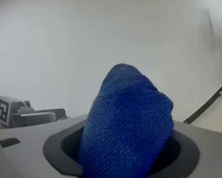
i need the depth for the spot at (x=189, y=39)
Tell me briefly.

From where the picture was taken, the spot at (x=189, y=39) is about 103.0 cm away.

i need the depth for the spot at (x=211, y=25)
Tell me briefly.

From where the picture was taken, the spot at (x=211, y=25) is about 104.1 cm away.

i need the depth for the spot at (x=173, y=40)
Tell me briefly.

From where the picture was taken, the spot at (x=173, y=40) is about 100.1 cm away.

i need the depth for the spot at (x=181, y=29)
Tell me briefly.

From where the picture was taken, the spot at (x=181, y=29) is about 98.9 cm away.

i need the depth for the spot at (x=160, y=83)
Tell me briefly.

From where the picture was taken, the spot at (x=160, y=83) is about 106.5 cm away.

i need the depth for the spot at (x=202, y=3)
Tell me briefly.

From where the picture was taken, the spot at (x=202, y=3) is about 94.4 cm away.

